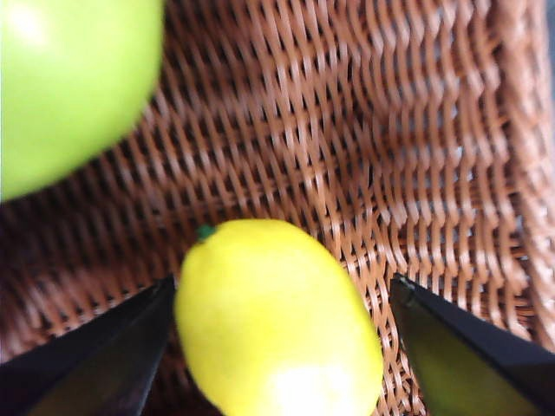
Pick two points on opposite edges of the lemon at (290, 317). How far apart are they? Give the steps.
True span ≈ 5.7 cm
Opposite edges: (175, 317), (369, 317)
Span in the image = 369 − 175 = 194 px
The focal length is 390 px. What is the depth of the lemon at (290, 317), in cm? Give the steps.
Distance = focal length × true span / span in the image = 390 × 5.7 / 194 = 11.5 cm
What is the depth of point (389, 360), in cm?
18.5
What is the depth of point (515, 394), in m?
0.076
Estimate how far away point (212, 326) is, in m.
0.108
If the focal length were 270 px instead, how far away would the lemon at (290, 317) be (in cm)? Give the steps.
Distance = focal length × true span / span in the image = 270 × 5.7 / 194 = 7.9 cm
